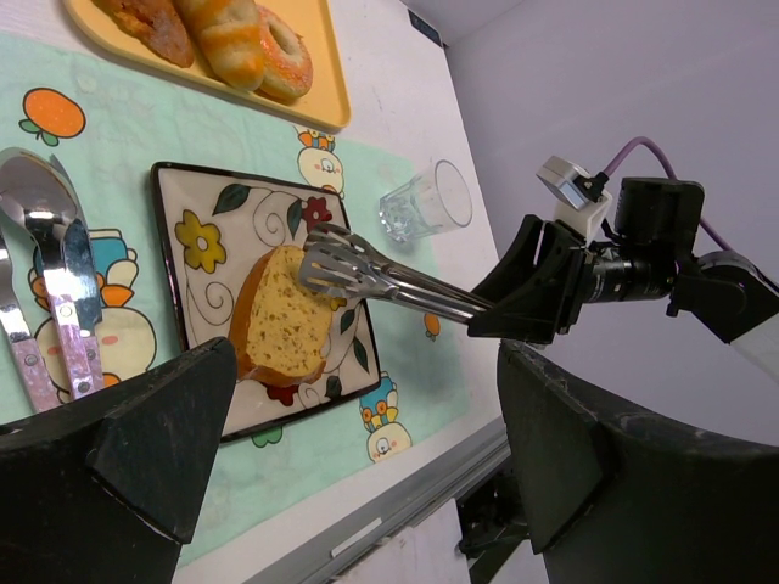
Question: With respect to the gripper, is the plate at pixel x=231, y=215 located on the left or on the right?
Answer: Going by the photo, left.

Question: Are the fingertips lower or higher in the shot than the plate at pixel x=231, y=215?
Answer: In the shot, the fingertips appear lower than the plate at pixel x=231, y=215.

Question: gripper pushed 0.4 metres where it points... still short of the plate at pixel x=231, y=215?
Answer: No.

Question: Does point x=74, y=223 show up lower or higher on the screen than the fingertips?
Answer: Point x=74, y=223 is higher in the picture.

